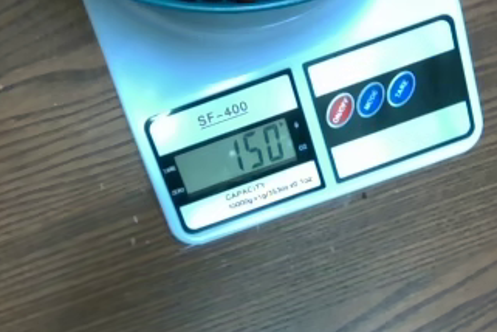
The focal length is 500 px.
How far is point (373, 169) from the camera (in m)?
0.233
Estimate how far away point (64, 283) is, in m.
0.251
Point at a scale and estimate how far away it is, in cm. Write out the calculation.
Pixel: (146, 61)
Endpoints: (125, 117), (458, 6)
Size in the image = √((458 - 125)² + (117 - 6)²) = 351 px
Actual size ≈ 15.3 cm
Distance from the camera = focal length · actual size / size in the image = 500 · 15.3 / 351 = 21.8 cm
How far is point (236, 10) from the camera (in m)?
0.151
